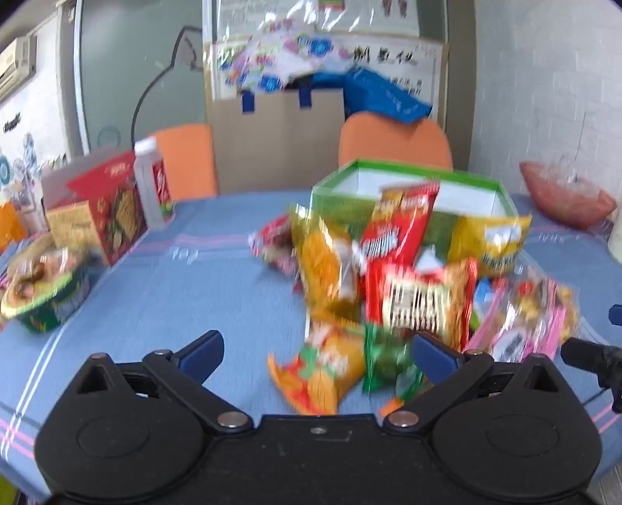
How far off is the orange packet located at (323,373) from whoever took this picture? 17.8 centimetres, roughly.
Could you check if the red noodle packet located at (424,299) is closer to the camera than 40 centimetres? Reply YES or NO. YES
Say how far the green packet located at (385,357) is from the orange packet located at (323,373). I'd say 4.3 centimetres.
